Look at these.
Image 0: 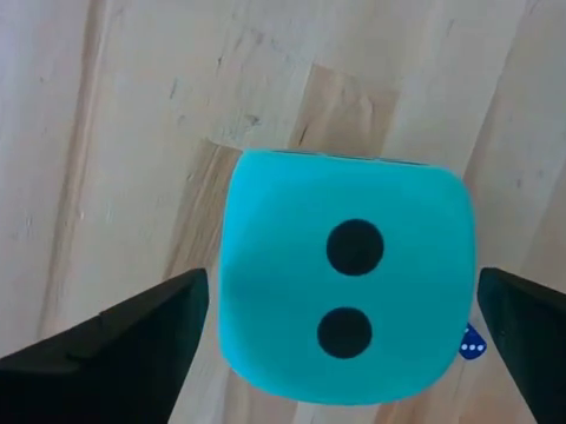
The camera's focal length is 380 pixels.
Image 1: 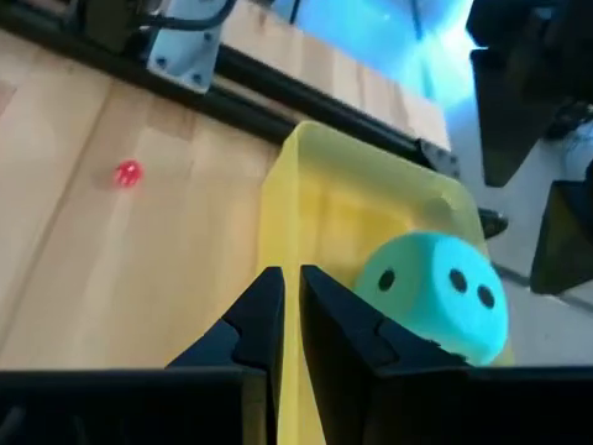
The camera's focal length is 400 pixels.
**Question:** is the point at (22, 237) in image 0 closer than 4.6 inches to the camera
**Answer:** no

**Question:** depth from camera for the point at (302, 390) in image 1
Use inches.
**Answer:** It's 10.9 inches away.

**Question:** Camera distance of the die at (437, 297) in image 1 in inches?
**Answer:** I'd estimate 10.6 inches.

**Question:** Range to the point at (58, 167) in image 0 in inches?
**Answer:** The camera is 7.5 inches from the point at (58, 167) in image 0.

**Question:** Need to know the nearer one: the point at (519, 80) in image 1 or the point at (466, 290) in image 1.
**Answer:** Pretty sure it's the point at (519, 80) in image 1.

